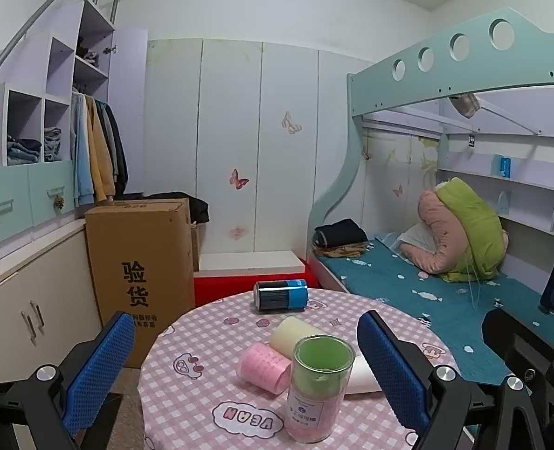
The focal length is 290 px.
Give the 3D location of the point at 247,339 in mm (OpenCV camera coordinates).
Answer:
(-52, 216, 508)

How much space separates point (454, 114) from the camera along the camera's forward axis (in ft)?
5.985

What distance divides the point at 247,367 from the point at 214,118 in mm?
1635

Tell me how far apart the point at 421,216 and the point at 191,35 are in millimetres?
1927

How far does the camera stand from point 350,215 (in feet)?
6.678

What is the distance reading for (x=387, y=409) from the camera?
33.0cm

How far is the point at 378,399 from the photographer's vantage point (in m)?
0.351

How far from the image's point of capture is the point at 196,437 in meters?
0.276

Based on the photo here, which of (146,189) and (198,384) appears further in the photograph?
(146,189)

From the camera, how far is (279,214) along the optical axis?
6.351ft

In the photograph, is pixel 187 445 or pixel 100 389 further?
pixel 187 445

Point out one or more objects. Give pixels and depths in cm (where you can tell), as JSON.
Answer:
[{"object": "white paper cup", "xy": [359, 378], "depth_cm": 34.5}, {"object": "pink roll", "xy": [263, 369], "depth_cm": 36.1}, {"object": "blue can", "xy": [281, 295], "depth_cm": 59.3}, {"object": "upright clear jar", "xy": [317, 390]}, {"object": "cream roll", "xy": [294, 338]}]

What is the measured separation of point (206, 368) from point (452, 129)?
2394 mm

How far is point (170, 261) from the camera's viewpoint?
1.131m

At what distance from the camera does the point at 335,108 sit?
6.067 feet

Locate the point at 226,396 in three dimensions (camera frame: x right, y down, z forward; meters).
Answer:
(-0.068, 0.249, 0.359)

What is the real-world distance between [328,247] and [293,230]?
0.322 m

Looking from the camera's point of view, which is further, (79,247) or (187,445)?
(79,247)
